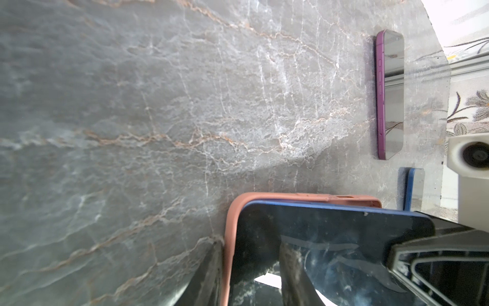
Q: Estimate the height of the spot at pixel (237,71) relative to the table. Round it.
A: Its height is 0cm.
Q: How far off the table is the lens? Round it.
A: The camera is at 9cm.
